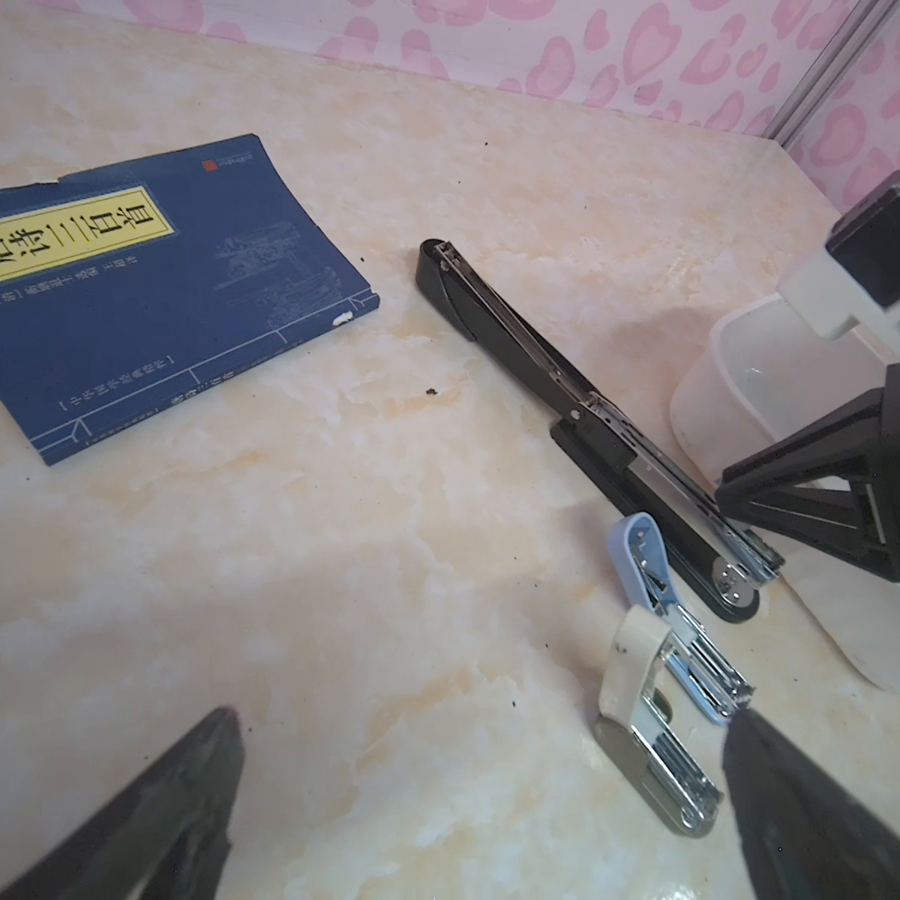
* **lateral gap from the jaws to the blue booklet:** 0.175 m left
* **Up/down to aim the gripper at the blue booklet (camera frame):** up
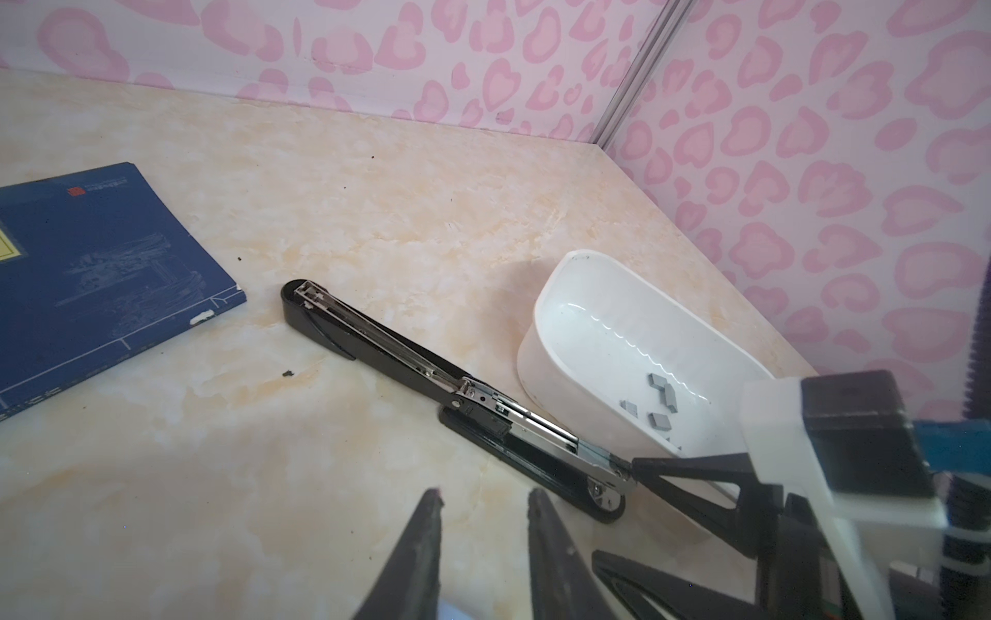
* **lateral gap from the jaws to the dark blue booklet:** 0.233 m left
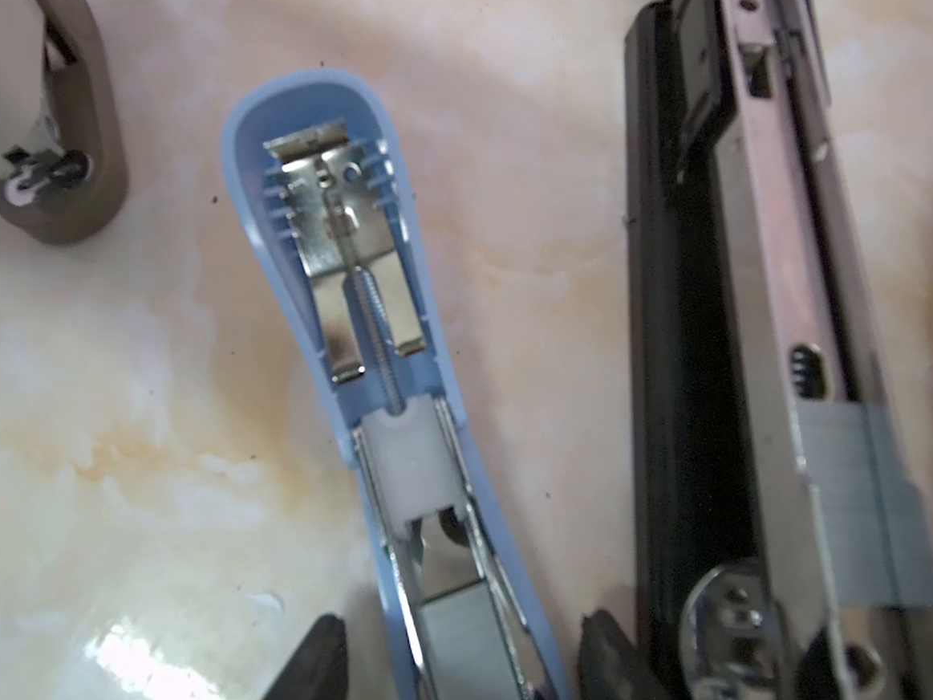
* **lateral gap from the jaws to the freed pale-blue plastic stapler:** 0.022 m left
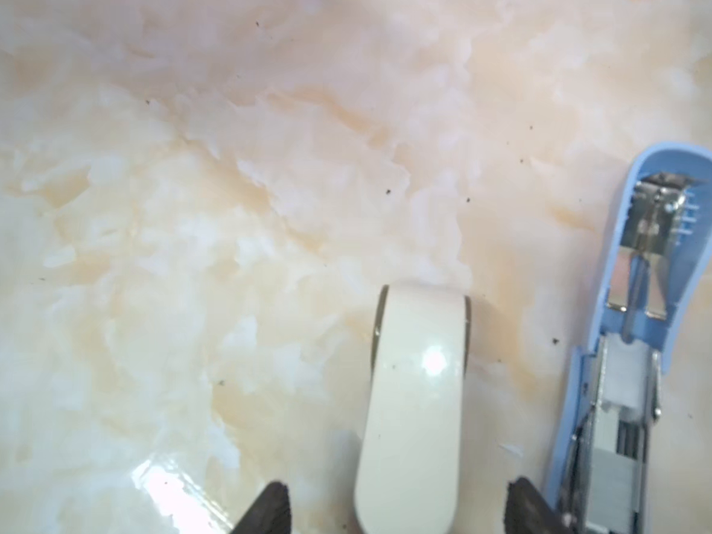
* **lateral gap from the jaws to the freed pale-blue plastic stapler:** 0.082 m right
